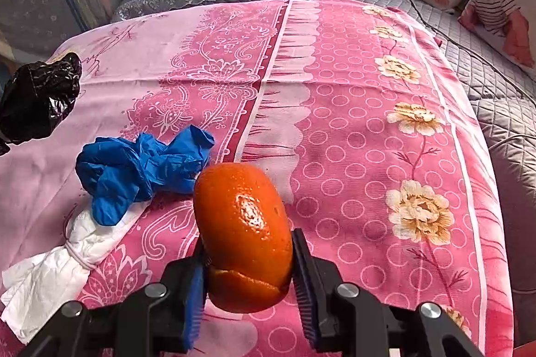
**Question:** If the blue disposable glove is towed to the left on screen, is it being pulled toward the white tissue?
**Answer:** yes

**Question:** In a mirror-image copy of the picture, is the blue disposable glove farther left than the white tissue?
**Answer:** yes

